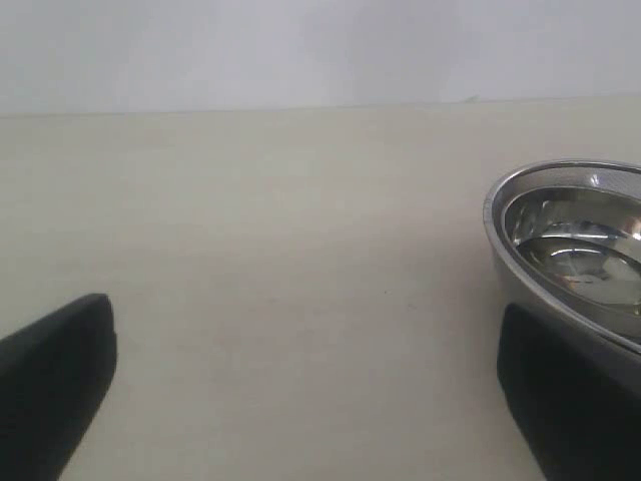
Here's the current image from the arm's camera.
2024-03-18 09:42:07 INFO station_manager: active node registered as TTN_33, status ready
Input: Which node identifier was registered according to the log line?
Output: The registered node identifier is TTN_33.
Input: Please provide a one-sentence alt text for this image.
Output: A shiny metal bowl rests on a pale surface at the right edge of the view, with two dark gripper fingers in the foreground.
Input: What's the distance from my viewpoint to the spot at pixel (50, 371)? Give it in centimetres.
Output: 8.4 centimeters
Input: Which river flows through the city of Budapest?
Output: The Danube
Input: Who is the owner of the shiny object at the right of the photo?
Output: The photo does not show who owns that object, so I cannot tell.
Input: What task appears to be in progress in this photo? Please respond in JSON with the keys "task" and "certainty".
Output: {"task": "possibly approaching or handling a metal bowl with a gripper", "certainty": "low"}
